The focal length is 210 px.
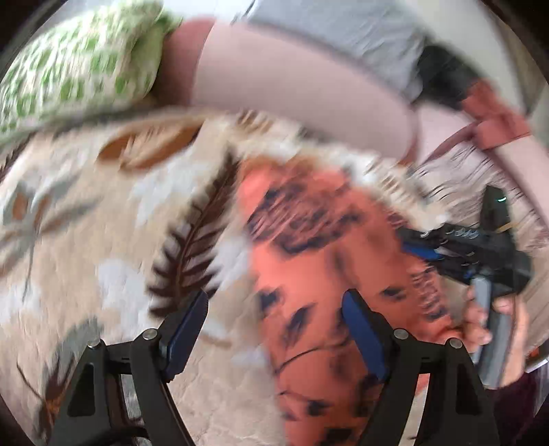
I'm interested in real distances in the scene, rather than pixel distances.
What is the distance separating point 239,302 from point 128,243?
0.346ft

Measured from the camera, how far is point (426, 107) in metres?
0.546

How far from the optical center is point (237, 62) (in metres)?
0.295

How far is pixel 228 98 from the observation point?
0.338 metres

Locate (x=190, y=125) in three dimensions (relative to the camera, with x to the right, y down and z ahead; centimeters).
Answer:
(-12.7, -16.7, 27.1)

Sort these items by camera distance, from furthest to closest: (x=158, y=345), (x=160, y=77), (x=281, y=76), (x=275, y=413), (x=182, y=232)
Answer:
(x=281, y=76) → (x=160, y=77) → (x=182, y=232) → (x=275, y=413) → (x=158, y=345)

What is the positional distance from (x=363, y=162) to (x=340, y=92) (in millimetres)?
177

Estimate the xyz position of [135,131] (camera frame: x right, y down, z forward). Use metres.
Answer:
(-0.192, -0.143, 0.219)

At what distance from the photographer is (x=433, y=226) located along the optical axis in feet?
1.170

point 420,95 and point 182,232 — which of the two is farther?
point 420,95

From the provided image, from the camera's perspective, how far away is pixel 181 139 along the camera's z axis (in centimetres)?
24.3

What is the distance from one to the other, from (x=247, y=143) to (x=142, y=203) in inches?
7.00

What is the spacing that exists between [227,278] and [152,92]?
0.392 m

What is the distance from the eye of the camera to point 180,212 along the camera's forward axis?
7.13 inches

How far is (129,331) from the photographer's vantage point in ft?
0.360

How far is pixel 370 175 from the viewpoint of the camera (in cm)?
36.1

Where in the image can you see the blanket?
(85,240)

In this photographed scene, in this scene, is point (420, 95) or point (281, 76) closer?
point (281, 76)
